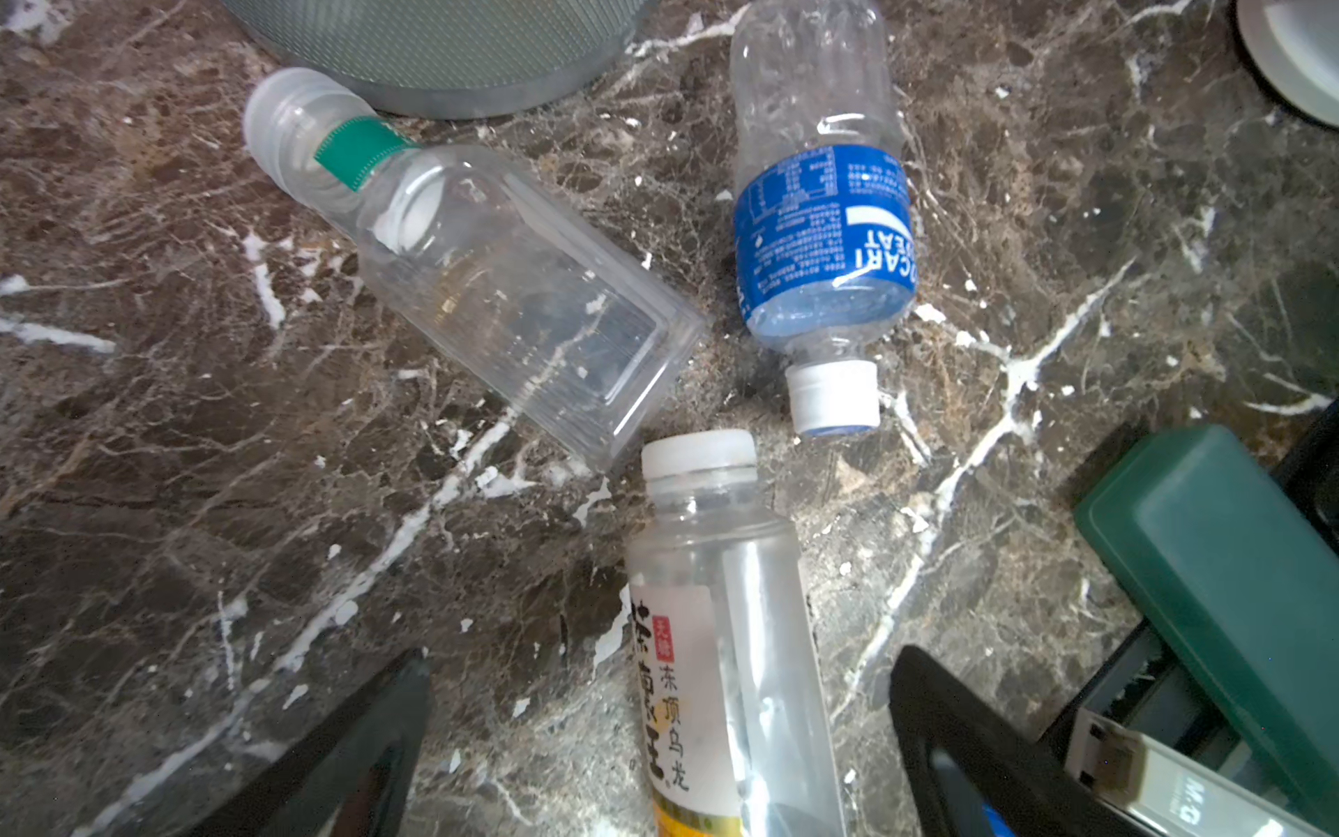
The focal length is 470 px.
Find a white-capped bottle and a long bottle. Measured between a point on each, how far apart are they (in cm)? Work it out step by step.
White-capped bottle: pixel (481, 259), depth ≈ 13.9 cm
Long bottle: pixel (741, 768), depth ≈ 12.7 cm
Gap in the image plane ≈ 15.1 cm
Depth gap = 13.9 - 12.7 = 1.2 cm
Total distance = √(gap in the image plane² + depth gap²) = √(15.1² + 1.2²) = 15.1 cm
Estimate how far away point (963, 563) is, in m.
0.205
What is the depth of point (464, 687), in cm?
16.9
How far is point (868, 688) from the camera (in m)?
0.189
